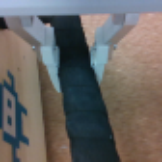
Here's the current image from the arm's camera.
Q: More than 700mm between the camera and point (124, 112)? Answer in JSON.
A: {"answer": false}
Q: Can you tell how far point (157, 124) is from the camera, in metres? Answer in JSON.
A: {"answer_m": 0.276}
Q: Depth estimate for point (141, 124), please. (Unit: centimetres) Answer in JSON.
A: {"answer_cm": 27.8}
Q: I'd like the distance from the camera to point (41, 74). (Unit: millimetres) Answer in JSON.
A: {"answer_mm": 331}
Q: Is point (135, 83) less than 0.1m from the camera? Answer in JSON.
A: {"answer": false}
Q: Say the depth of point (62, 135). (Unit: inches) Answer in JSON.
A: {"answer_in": 11.0}
